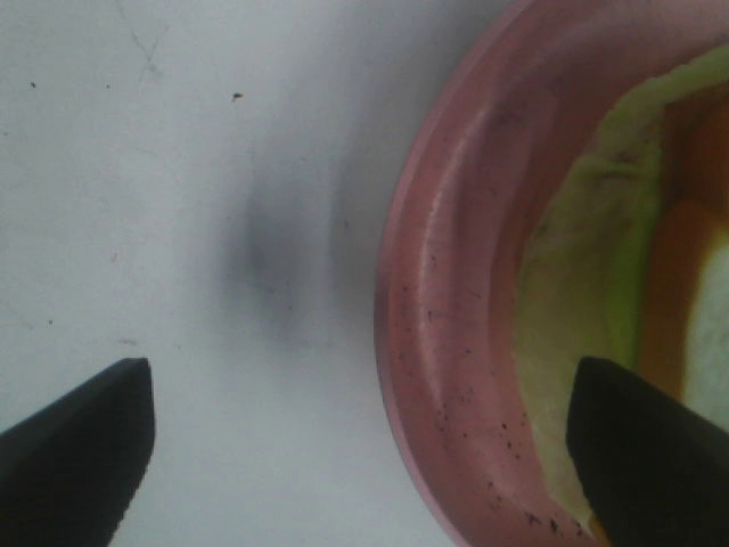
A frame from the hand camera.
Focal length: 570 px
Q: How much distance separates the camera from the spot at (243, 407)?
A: It's about 0.183 metres away.
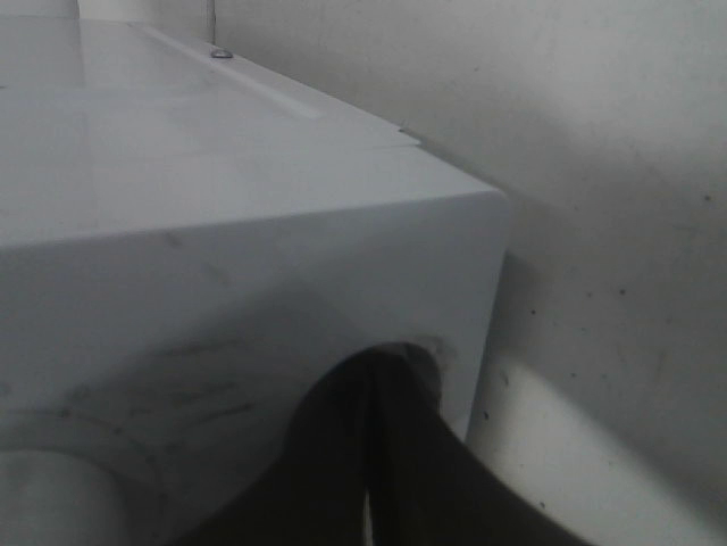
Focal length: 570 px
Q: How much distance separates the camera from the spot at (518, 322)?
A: It's about 0.136 metres away.
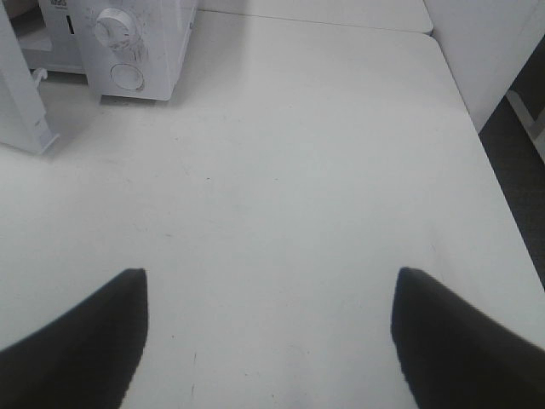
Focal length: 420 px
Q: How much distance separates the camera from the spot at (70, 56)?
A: It's about 0.464 metres away.
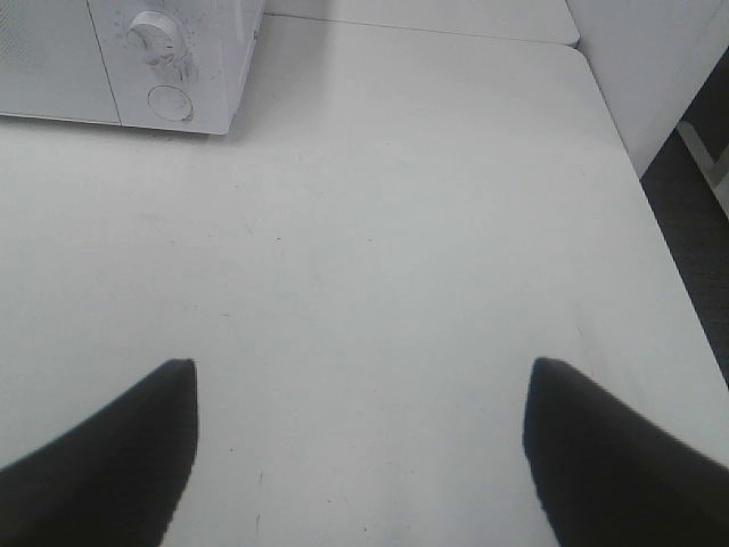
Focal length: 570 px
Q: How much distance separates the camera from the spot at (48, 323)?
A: It's about 0.392 metres away.
